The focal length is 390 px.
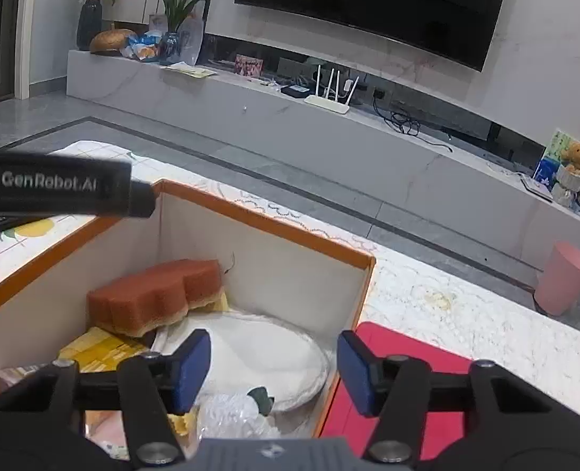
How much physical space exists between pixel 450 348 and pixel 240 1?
1846 mm

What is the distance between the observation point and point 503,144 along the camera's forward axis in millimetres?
1682

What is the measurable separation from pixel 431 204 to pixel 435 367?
1527 millimetres

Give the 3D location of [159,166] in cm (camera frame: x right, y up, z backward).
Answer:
(-22.0, 11.8, -64.5)

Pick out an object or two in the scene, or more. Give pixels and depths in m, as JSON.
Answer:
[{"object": "pink bin", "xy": [570, 277], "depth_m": 1.179}, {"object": "brown bear-shaped sponge", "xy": [157, 291], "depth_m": 0.302}, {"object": "orange-rimmed white box", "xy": [265, 223], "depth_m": 0.350}]

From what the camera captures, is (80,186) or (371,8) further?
(371,8)

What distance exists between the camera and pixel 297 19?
1.738 m

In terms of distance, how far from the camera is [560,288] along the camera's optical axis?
1.222 meters

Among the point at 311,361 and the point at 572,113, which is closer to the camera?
the point at 311,361

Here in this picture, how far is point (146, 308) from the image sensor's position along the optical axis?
293mm

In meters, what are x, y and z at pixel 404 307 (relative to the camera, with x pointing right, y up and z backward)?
(0.143, -0.088, -0.474)

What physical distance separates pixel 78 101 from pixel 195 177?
197.6cm

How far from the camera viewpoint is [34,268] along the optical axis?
0.772ft

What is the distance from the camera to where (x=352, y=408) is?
0.197 m

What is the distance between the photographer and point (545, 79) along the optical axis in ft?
4.692

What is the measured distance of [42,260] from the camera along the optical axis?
24.0cm

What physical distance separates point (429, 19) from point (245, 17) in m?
0.924

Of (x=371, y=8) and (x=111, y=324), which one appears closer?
(x=111, y=324)
